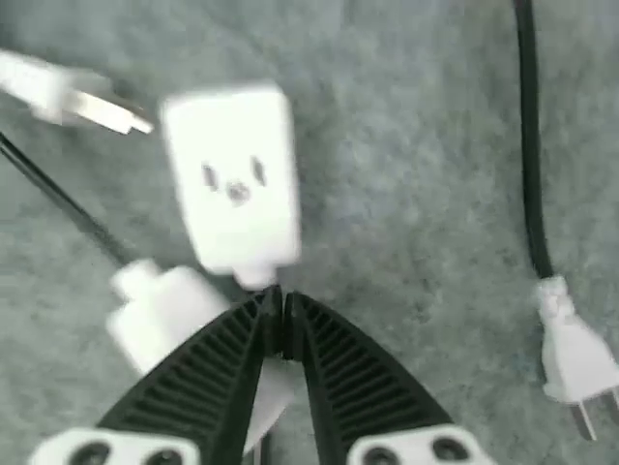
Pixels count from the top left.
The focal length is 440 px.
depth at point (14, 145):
13 cm
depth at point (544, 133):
15 cm
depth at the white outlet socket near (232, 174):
12 cm
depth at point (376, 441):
7 cm
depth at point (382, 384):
9 cm
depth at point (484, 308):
15 cm
